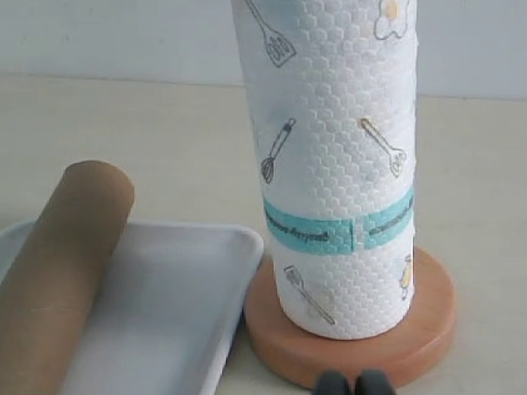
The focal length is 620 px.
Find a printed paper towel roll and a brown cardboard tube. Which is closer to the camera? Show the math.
Printed paper towel roll: pixel (335, 151), depth ≈ 25.2 cm
Brown cardboard tube: pixel (26, 321), depth ≈ 31.4 cm
Compare the depths: 25.2 < 31.4
Closer to the camera: printed paper towel roll
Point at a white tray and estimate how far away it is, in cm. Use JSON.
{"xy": [159, 379], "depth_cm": 34.5}
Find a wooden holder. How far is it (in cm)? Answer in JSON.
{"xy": [349, 346], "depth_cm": 33.5}
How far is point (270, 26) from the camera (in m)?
0.223
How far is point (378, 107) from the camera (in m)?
0.244
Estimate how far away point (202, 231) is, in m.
0.450
